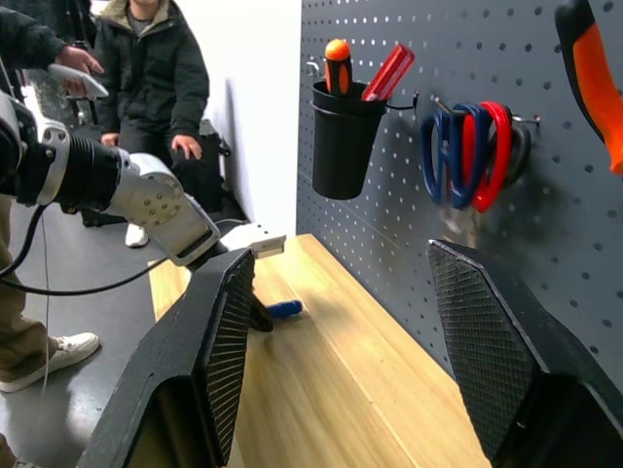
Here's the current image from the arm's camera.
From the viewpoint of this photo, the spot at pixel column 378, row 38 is 0.449 meters away.
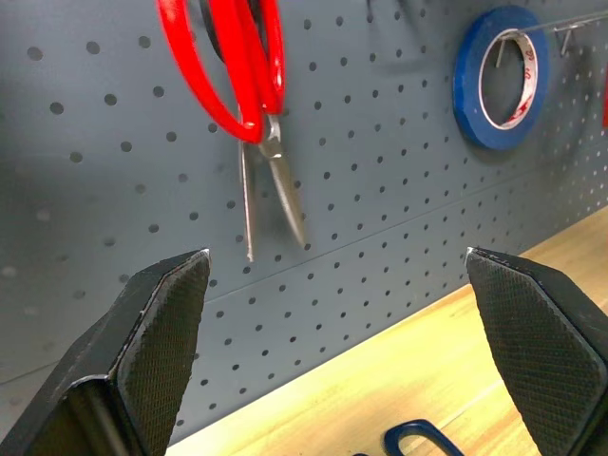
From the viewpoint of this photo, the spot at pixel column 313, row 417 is 0.283 meters away.
